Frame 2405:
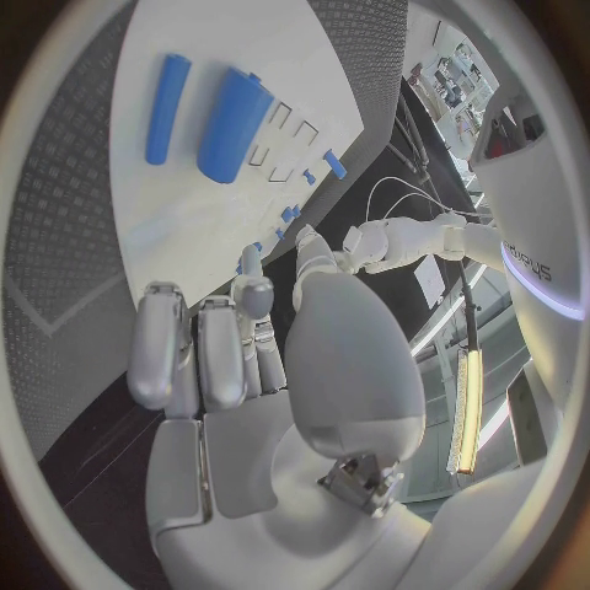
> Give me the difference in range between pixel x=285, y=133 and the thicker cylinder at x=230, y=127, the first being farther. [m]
0.052 meters
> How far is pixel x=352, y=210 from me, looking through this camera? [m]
0.773 meters
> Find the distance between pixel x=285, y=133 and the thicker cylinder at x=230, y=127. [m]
0.074 meters
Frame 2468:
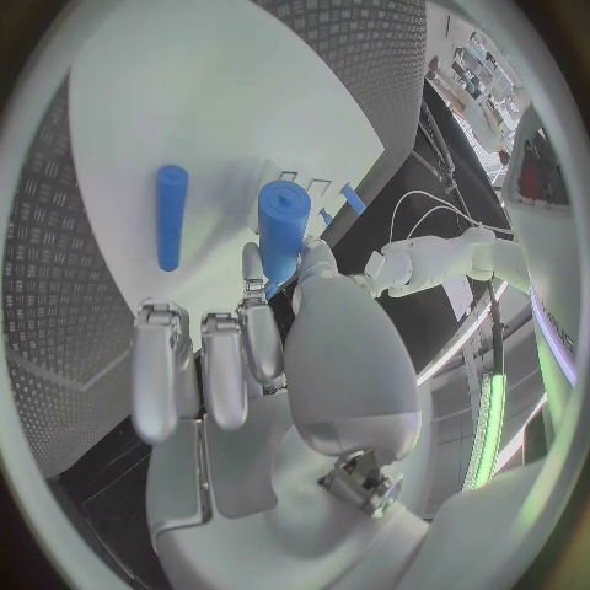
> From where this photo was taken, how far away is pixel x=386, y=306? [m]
1.001 meters
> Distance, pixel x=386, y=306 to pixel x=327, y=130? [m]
1.097 meters
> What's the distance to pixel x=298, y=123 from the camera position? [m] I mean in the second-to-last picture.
0.127 meters
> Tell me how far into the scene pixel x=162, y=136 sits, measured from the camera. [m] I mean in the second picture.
0.046 meters
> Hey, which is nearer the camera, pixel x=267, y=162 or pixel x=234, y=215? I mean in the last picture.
pixel x=267, y=162
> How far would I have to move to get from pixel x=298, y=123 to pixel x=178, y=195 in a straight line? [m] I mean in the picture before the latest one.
0.122 meters
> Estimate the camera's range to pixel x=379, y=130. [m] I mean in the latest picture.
0.177 meters
